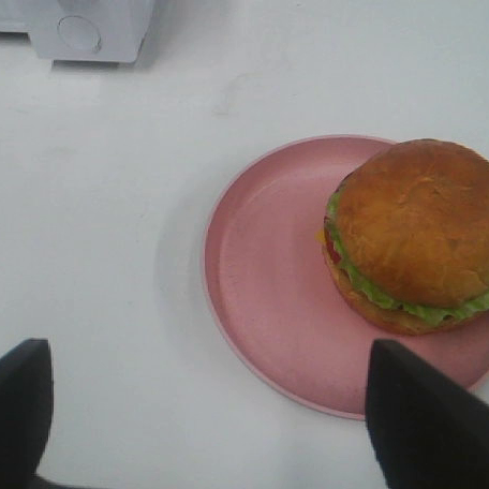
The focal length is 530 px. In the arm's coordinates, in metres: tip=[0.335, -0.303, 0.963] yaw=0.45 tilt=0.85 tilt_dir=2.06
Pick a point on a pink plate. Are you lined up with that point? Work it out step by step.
Pink plate: at (283, 316)
Going straight down, the gripper lands at: (220, 467)
Error right in the image: about 0.045 m
Error up in the image: about 0.094 m
Image right, in the arm's axes = (cos(yaw), sin(yaw)) = (cos(0.45), sin(0.45)) = (0.900, 0.435)
Image up, in the arm's axes = (-sin(yaw), cos(yaw)) = (-0.435, 0.900)
Move = error right * image right + error up * image up = 0.045 * (0.900, 0.435) + 0.094 * (-0.435, 0.900) = (0.000, 0.104) m
Target = tip + move = (0.335, -0.303) + (0.000, 0.104) = (0.335, -0.199) m
Distance to move = sqrt(0.000^2 + 0.104^2) = 0.104 m
Lined up (within 0.02 m)? 0.104 >= 0.02, so no
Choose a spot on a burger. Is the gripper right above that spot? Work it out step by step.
Burger: at (424, 230)
Going straight down, the gripper lands at: (220, 467)
Error right in the image: about 0.113 m
Error up in the image: about 0.109 m
Image right, in the arm's axes = (cos(yaw), sin(yaw)) = (cos(0.45), sin(0.45)) = (0.900, 0.435)
Image up, in the arm's axes = (-sin(yaw), cos(yaw)) = (-0.435, 0.900)
Move = error right * image right + error up * image up = 0.113 * (0.900, 0.435) + 0.109 * (-0.435, 0.900) = (0.054, 0.147) m
Target = tip + move = (0.335, -0.303) + (0.054, 0.147) = (0.389, -0.156) m
Distance to move = sqrt(0.054^2 + 0.147^2) = 0.157 m
Lined up (within 0.02 m)? 0.157 >= 0.02, so no
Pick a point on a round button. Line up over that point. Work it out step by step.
Round button: at (78, 32)
Going straight down, the gripper lands at: (220, 467)
Error right in the image: about -0.115 m
Error up in the image: about 0.342 m
Image right, in the arm's axes = (cos(yaw), sin(yaw)) = (cos(0.45), sin(0.45)) = (0.900, 0.435)
Image up, in the arm's axes = (-sin(yaw), cos(yaw)) = (-0.435, 0.900)
Move = error right * image right + error up * image up = -0.115 * (0.900, 0.435) + 0.342 * (-0.435, 0.900) = (-0.252, 0.258) m
Target = tip + move = (0.335, -0.303) + (-0.252, 0.258) = (0.083, -0.045) m
Distance to move = sqrt((-0.252)^2 + 0.258^2) = 0.361 m
Already lined up (within 0.02 m)? 0.361 >= 0.02, so no
